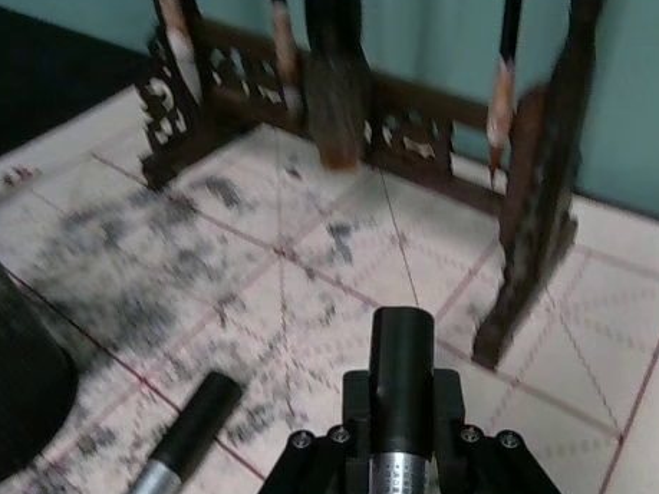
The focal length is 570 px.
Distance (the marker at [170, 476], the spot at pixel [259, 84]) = 0.213 m.
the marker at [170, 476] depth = 0.238 m.
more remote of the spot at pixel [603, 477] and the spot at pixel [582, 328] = The spot at pixel [582, 328].
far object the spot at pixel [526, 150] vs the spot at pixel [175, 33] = The spot at pixel [175, 33].
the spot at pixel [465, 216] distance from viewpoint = 0.343 m.
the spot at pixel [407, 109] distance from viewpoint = 0.269 m.
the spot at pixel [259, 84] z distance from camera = 0.335 m.
